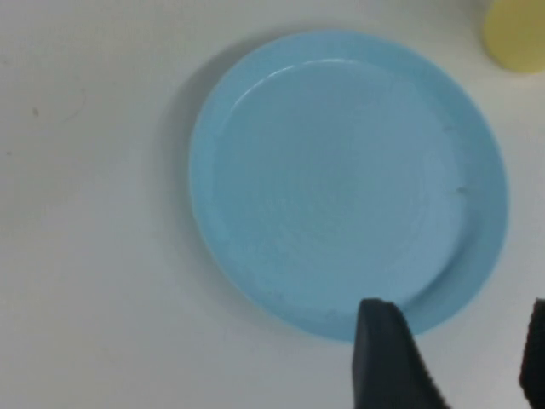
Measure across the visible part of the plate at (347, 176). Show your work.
Real span ≈ 19.7 cm
Opposite edges: (191, 204), (501, 165)
Span in the image = √((501 - 191)² + (204 - 165)²) = 312 px
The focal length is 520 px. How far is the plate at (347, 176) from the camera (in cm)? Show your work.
Distance = focal length × real span / span in the image = 520 × 19.7 / 312 = 32.8 cm
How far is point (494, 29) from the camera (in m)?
0.36
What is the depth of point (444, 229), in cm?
32.4
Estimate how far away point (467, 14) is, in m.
0.38
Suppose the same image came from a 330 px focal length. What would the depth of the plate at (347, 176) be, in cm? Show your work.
Distance = focal length × real span / span in the image = 330 × 19.7 / 312 = 20.8 cm
